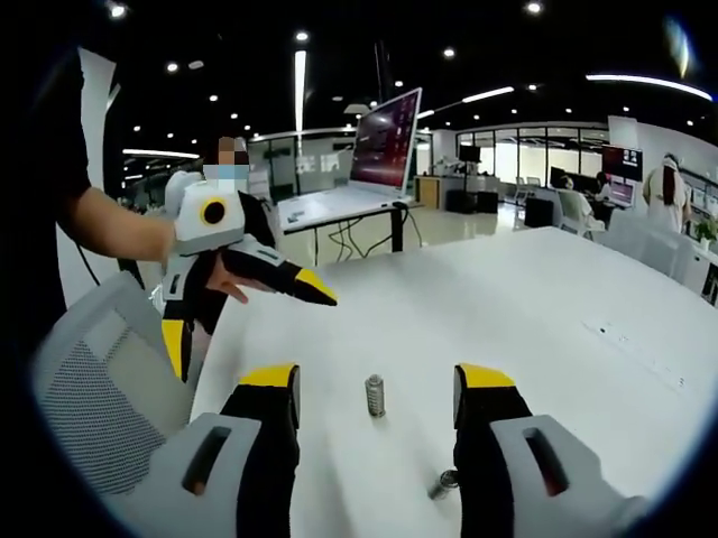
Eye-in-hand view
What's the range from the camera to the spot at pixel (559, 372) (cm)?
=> 20.2 centimeters
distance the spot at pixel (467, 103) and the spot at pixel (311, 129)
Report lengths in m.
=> 3.814 meters
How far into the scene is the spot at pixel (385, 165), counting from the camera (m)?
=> 0.515 meters
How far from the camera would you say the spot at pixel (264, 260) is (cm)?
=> 22.9 centimeters
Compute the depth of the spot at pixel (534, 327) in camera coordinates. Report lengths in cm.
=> 29.2 centimeters
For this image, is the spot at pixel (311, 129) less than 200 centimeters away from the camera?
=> no
